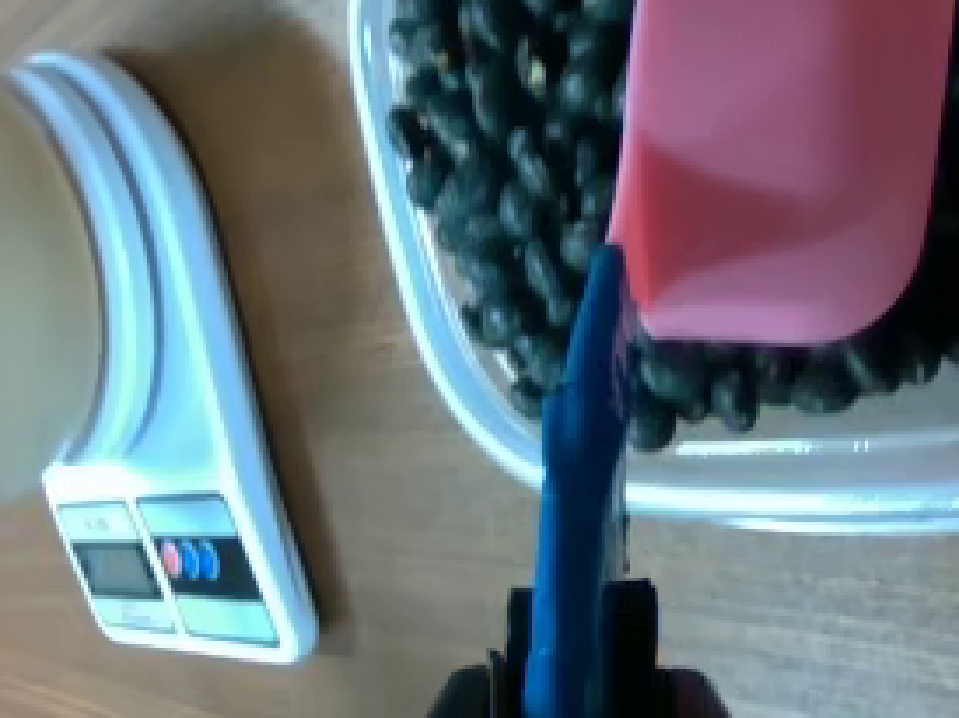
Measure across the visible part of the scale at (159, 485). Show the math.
True size ≈ 21.3 cm
Edge pixels: (51, 55), (205, 651)
Size in the image = √((205 − 51)² + (651 − 55)²) = 616 px
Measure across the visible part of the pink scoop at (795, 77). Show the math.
True size ≈ 3.8 cm
Edge pixels: (633, 59), (942, 94)
Size in the image = √((942 − 633)² + (94 − 59)²) = 311 px
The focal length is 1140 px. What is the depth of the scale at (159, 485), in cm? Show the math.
Depth = focal length × true size ÷ size in the image = 1140 × 21.3 ÷ 616 = 39.4 cm
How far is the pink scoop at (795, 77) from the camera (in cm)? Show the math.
Depth = focal length × true size ÷ size in the image = 1140 × 3.8 ÷ 311 = 13.9 cm
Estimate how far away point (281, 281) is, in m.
0.359
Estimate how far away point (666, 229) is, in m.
0.136
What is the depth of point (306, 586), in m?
0.370
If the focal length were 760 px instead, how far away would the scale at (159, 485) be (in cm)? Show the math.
Depth = focal length × true size ÷ size in the image = 760 × 21.3 ÷ 616 = 26.3 cm
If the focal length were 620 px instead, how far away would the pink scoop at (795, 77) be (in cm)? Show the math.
Depth = focal length × true size ÷ size in the image = 620 × 3.8 ÷ 311 = 7.6 cm
